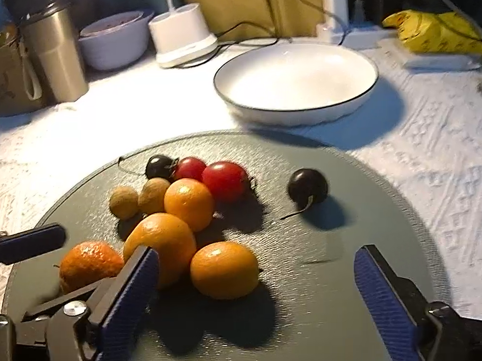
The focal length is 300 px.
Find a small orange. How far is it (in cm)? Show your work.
Pixel: (188, 199)
Endpoints: (169, 186), (212, 217)
Size in pixels = √((212 − 169)² + (217 − 186)²) = 53 px
Actual size ≈ 3.5 cm
Distance = focal length × actual size / size in pixels = 300 × 3.5 / 53 = 19.8 cm
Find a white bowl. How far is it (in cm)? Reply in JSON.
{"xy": [283, 83], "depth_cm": 33.7}
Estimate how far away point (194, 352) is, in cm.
13.4
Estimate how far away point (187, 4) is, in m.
0.464
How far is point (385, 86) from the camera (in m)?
0.316
